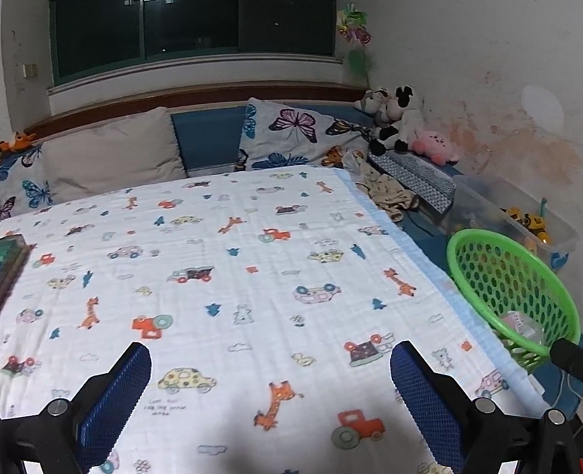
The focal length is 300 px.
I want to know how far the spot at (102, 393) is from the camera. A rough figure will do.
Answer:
0.06 m.
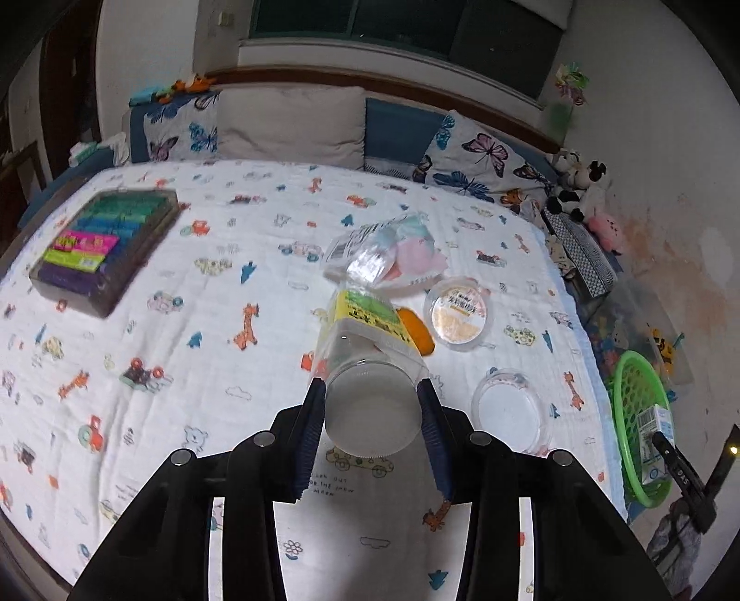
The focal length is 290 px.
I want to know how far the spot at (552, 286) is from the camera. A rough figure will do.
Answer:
0.39 m.
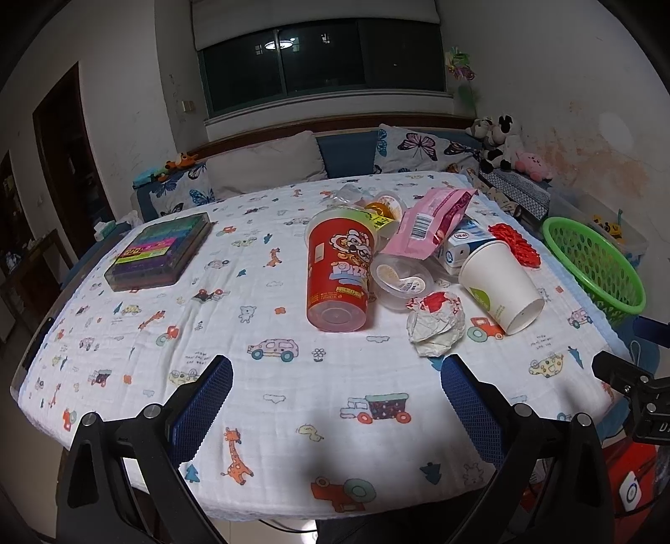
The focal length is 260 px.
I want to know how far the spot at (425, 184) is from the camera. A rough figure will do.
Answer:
0.57 m.
